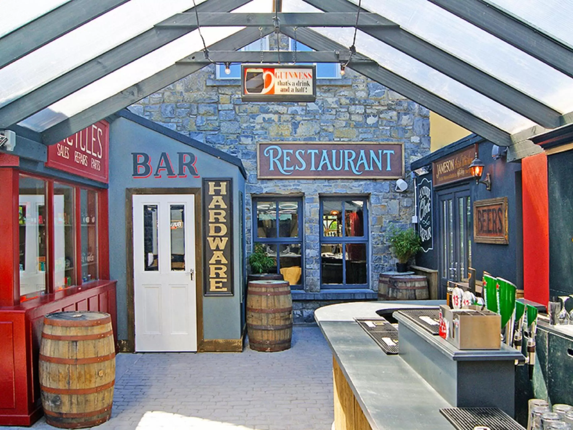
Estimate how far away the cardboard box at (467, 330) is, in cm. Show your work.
Edges: (440, 321), (500, 321)
Physical span: about 26.9 cm
Span in the image = 500 - 440 = 60 px
Focal length: about 520 px
Depth = focal length * physical span / span in the image = 520 * 26.9 / 60 = 233.1 cm
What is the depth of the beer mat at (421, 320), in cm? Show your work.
Edges: (396, 311), (439, 312)
Physical span: about 25.1 cm
Span in the image = sqrt((439 - 396)^2 + (312 - 311)^2) = 43 px
Depth = focal length * physical span / span in the image = 520 * 25.1 / 43 = 303.5 cm
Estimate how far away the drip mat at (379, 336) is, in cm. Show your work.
Edges: (364, 318), (397, 354)
Physical span: about 35.6 cm
Span in the image = sqrt((397 - 364)^2 + (354 - 318)^2) = 49 px
Depth = focal length * physical span / span in the image = 520 * 35.6 / 49 = 377.8 cm
